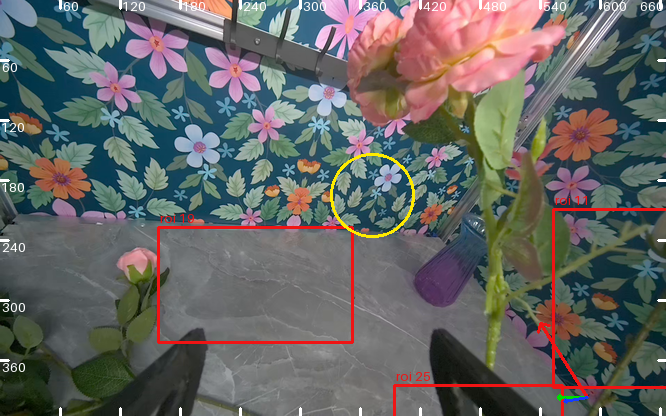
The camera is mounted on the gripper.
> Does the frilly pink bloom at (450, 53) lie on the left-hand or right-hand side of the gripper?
Right
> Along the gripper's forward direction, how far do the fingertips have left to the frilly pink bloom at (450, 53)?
7.4 cm
